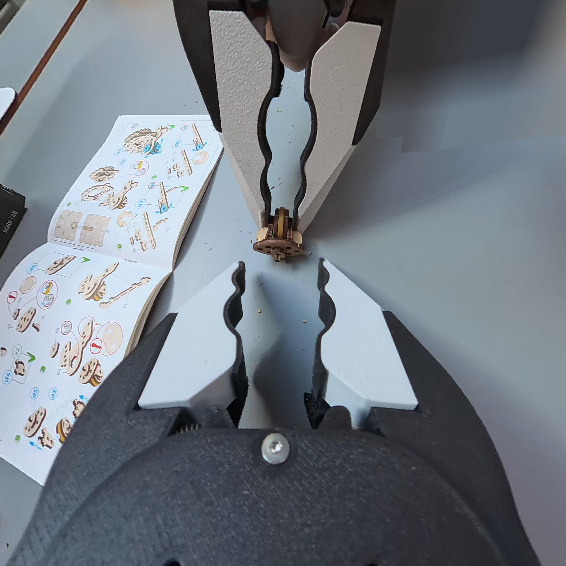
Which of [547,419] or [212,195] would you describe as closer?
[547,419]

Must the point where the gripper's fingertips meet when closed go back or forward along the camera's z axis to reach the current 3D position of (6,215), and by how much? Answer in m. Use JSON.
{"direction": "forward", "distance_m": 0.075}

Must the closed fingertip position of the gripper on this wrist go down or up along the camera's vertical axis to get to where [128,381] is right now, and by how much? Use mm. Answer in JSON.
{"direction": "down", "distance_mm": 43}

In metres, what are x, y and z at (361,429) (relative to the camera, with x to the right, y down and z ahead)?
(0.022, 0.041, 0.067)

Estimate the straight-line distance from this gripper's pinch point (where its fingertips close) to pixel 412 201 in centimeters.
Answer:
9.5

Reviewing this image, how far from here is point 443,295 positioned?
13.5 centimetres

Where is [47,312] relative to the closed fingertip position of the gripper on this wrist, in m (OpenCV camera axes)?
(-0.177, 0.036, 0.026)

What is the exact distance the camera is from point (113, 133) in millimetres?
249

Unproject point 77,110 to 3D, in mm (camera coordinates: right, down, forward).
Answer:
(-242, -202, 280)

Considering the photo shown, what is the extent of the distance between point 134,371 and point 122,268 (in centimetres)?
14.6

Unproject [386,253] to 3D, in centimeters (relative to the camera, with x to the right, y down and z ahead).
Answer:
(6.6, -1.9, 15.0)

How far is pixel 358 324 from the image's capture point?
0.087 meters

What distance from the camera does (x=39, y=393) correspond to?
0.544 ft

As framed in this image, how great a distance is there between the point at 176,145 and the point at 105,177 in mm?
75

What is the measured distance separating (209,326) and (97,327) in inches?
5.15

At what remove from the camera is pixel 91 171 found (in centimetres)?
23.3

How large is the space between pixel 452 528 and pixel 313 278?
0.124 metres

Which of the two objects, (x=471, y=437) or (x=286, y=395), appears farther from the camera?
(x=286, y=395)

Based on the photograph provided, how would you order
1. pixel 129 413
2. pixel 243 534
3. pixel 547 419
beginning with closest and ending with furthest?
pixel 243 534
pixel 129 413
pixel 547 419

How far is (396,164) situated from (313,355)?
0.144 metres

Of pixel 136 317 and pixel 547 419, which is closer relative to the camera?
pixel 547 419

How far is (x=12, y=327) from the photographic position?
18.4 centimetres

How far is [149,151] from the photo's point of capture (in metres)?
0.226

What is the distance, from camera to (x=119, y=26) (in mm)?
321

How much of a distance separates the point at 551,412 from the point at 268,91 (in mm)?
195

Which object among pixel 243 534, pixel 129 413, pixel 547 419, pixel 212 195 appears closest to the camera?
pixel 243 534

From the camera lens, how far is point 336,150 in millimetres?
119
